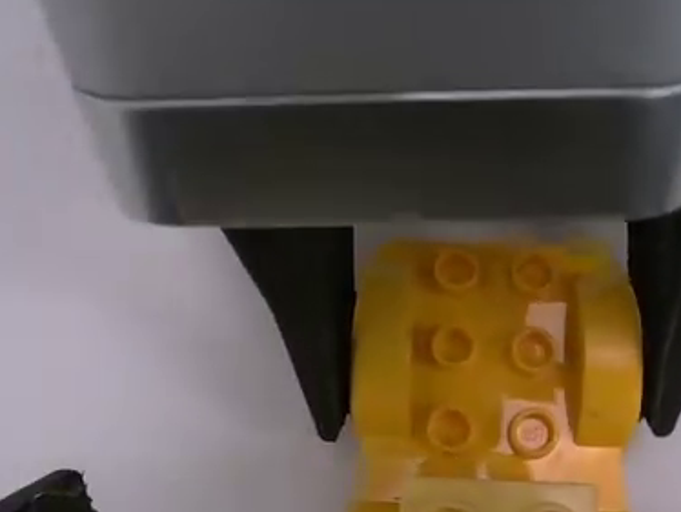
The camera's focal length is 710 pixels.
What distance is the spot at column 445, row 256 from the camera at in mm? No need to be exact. 147 millimetres.
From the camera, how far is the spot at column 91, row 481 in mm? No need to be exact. 165 millimetres.
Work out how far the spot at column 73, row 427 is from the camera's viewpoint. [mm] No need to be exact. 170 millimetres.
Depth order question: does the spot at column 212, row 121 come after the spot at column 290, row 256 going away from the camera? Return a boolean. False
